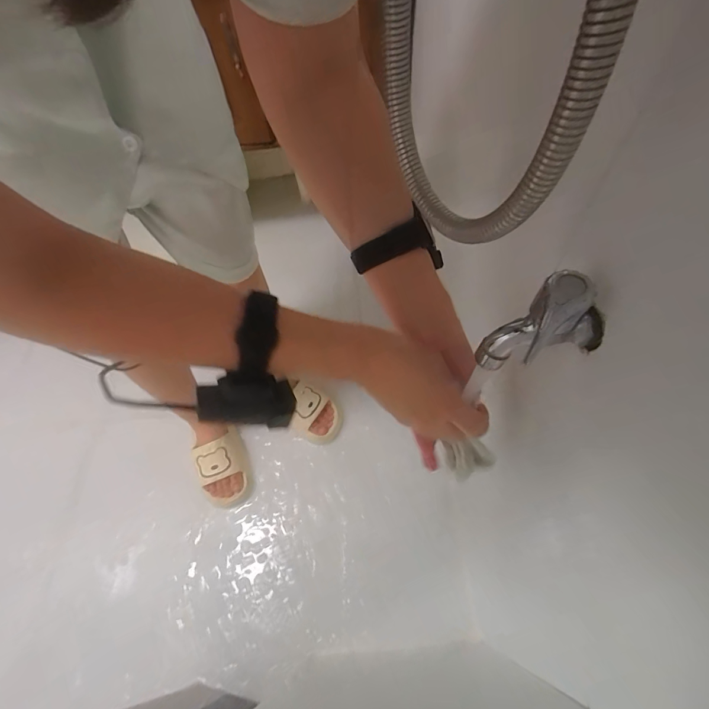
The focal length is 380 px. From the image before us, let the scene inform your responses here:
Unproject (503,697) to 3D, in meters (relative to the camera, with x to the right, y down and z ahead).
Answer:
(0.224, 0.515, 0.572)

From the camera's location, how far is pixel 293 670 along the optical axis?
0.641 metres

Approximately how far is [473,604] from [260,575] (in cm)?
38.8

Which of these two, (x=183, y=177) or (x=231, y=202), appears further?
(x=231, y=202)

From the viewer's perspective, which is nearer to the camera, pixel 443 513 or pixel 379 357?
pixel 379 357

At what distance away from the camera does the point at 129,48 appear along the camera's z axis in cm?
35.0

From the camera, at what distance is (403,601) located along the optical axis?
67.7 centimetres

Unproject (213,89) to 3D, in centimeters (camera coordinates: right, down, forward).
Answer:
(-15.8, -29.8, 42.8)

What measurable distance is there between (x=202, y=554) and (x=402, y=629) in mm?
403

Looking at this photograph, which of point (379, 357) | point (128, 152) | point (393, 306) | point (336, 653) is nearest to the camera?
point (379, 357)

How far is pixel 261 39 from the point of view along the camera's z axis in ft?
0.846

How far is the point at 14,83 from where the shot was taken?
29.6cm

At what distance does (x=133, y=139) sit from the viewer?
389mm

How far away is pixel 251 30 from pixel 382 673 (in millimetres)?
837

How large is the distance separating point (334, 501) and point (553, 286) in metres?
0.666

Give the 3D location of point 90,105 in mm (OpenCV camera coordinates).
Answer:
(-230, -217, 331)

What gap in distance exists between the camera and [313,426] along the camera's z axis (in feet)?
2.681

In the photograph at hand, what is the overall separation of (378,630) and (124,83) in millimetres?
836

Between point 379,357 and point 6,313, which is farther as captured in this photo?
point 379,357

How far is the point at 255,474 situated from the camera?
31.65 inches

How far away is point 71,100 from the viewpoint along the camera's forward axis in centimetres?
32.3

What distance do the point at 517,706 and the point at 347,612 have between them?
0.285 metres

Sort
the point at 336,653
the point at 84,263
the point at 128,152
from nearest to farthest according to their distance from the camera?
the point at 84,263
the point at 128,152
the point at 336,653
